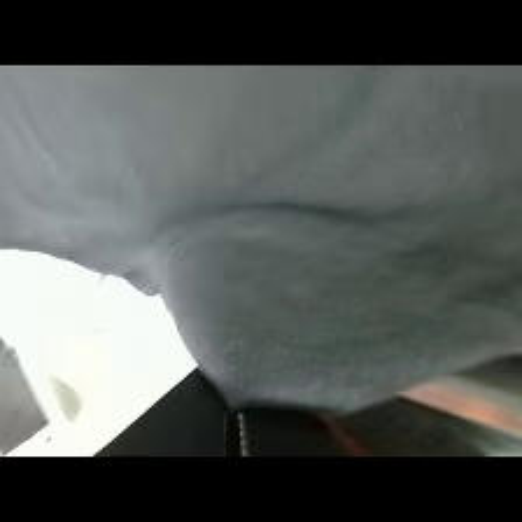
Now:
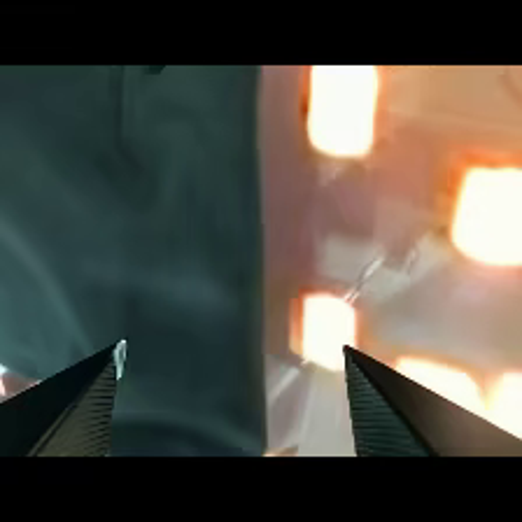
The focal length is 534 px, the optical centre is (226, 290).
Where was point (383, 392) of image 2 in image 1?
on the gripper
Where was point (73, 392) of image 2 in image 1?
on the gripper
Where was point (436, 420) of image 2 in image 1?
on the gripper
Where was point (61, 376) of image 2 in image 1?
on the gripper
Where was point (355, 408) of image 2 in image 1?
on the gripper
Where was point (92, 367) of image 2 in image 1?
on the gripper
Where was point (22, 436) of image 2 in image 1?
on the gripper
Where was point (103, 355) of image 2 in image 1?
on the gripper
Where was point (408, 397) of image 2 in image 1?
on the gripper
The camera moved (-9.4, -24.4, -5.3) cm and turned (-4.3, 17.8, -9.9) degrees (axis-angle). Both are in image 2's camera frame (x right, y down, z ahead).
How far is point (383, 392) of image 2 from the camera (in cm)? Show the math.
Match in image 1: it moves with the camera, so can't triangulate
Depth ≈ 15.9 cm
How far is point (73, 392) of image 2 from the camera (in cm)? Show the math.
Match in image 1: it moves with the camera, so can't triangulate
Depth ≈ 15.5 cm
